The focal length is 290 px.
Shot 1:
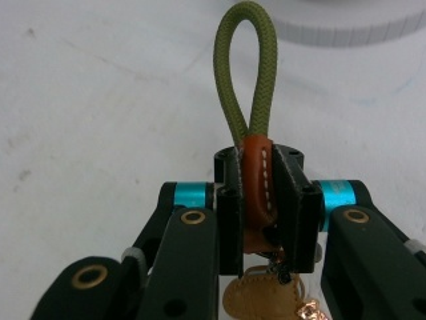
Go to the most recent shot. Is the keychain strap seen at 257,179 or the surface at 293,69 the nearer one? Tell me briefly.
Closer: the keychain strap seen at 257,179
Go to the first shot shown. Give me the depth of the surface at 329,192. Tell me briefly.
Looks like 80mm.
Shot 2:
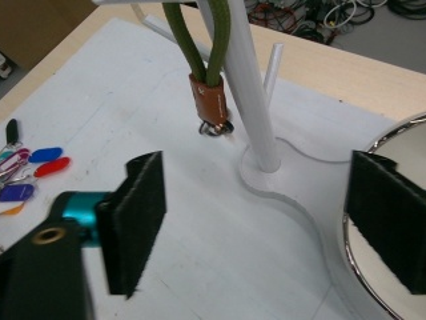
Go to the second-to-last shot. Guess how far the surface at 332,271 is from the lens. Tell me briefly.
70mm from the camera.
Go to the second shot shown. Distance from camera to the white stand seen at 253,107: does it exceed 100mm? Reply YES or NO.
YES
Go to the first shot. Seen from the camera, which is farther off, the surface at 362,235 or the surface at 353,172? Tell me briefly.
Farther: the surface at 353,172
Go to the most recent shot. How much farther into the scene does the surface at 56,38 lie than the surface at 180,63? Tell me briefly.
Looks like 1202mm.
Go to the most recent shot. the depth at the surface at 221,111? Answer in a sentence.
That's 162mm.
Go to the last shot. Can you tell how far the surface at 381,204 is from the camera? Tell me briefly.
About 84mm.
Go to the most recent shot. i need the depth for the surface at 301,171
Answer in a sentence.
I'd estimate 250mm.
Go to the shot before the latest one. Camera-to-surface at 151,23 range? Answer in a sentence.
I'd say 231mm.
